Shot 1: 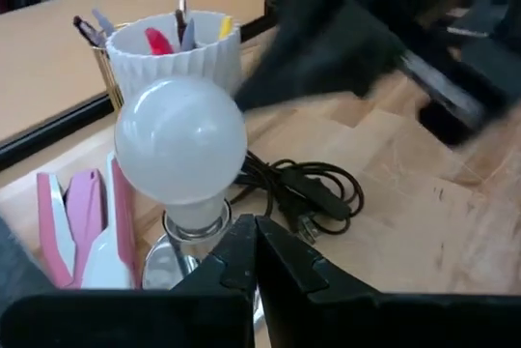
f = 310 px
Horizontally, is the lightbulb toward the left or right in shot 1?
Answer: left
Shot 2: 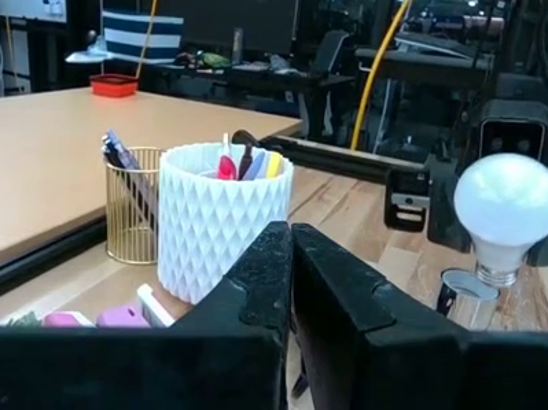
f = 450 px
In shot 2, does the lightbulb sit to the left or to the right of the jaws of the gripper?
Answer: right
